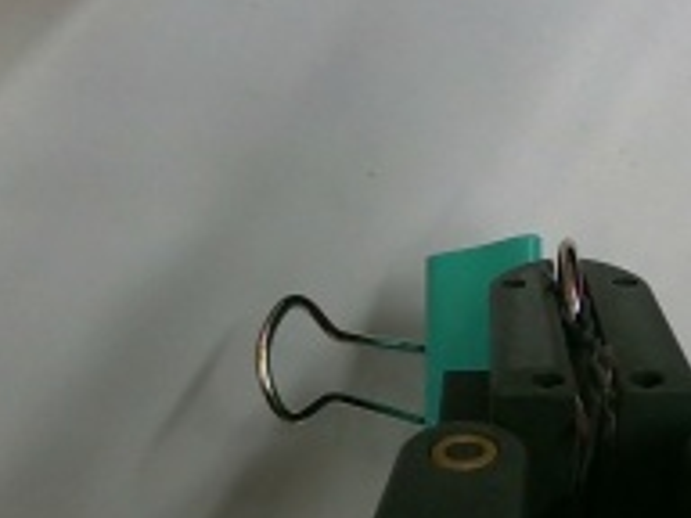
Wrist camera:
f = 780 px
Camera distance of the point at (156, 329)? 14.9cm
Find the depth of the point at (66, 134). 16.1cm
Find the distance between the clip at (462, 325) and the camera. 11.9cm
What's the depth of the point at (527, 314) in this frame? 9.5cm
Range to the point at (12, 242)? 15.5cm
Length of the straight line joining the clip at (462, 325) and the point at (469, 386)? 2.9cm
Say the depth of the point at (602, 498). 7.7cm
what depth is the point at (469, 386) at 9.0cm
